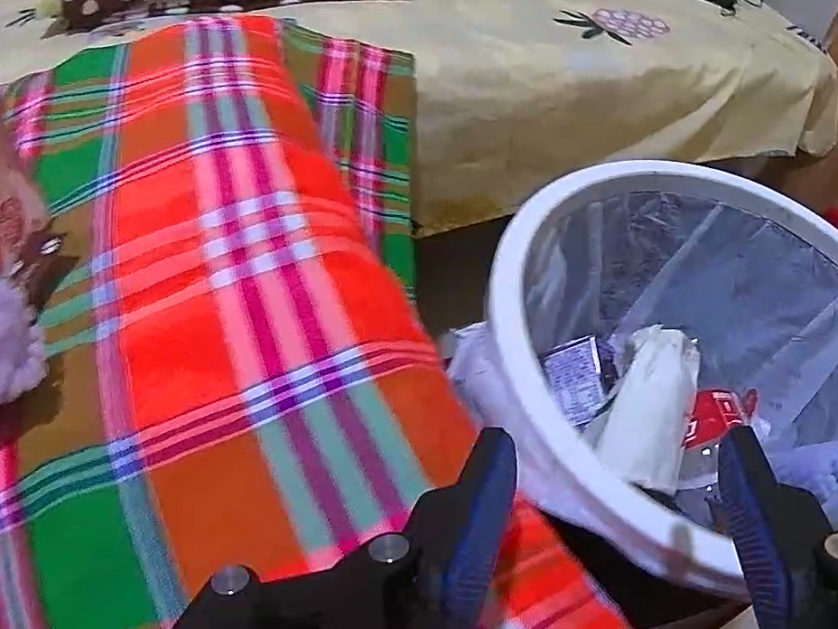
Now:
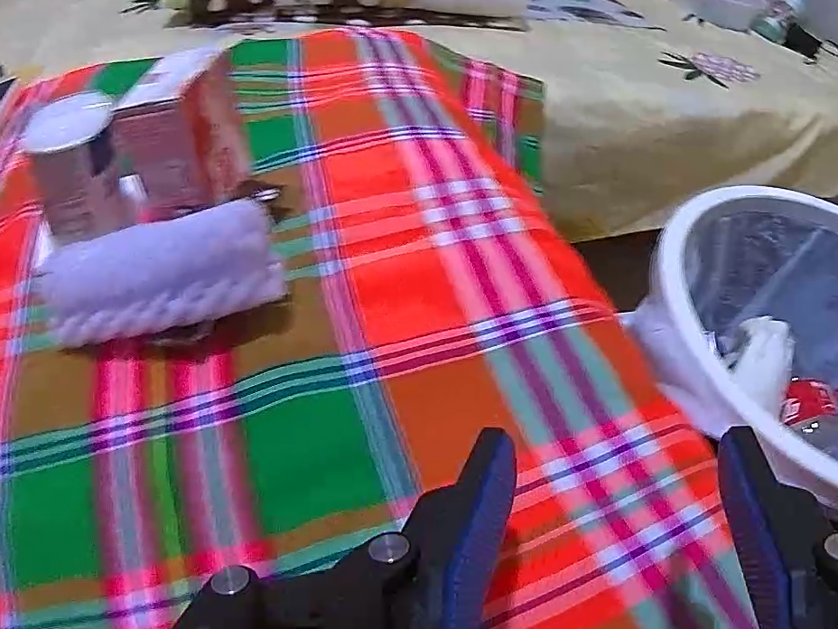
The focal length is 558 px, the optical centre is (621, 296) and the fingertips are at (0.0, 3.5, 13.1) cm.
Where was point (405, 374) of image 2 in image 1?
[170, 463]
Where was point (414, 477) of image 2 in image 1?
[179, 591]
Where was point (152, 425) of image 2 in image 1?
out of view
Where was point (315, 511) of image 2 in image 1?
out of view
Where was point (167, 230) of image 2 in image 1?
out of view
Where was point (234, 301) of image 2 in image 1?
out of view
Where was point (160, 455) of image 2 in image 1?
out of view
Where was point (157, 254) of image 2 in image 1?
out of view
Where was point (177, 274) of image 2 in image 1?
out of view
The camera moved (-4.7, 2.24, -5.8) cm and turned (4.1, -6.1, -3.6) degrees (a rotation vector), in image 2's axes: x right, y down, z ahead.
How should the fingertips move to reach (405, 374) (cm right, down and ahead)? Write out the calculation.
Match in image 1: (170, 463)
Lens distortion: too large to triangulate
Estimated depth: about 18.7 cm
Right of the camera: about -7.7 cm
Down from the camera: about 2.8 cm
Offset = (right, down, depth) - fingertips = (-7.7, 2.8, 18.7) - (0.0, 3.5, 13.1) = (-7.7, -0.7, 5.6) cm
If I closed now, would that point be between the fingertips? no
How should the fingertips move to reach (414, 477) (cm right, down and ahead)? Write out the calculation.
Match in image 1: (179, 591)
Lens distortion: too large to triangulate
Estimated depth: about 16.2 cm
Right of the camera: about -6.5 cm
Down from the camera: about 5.7 cm
Offset = (right, down, depth) - fingertips = (-6.5, 5.7, 16.2) - (0.0, 3.5, 13.1) = (-6.5, 2.2, 3.1) cm
If I closed now, would that point be between the fingertips? no
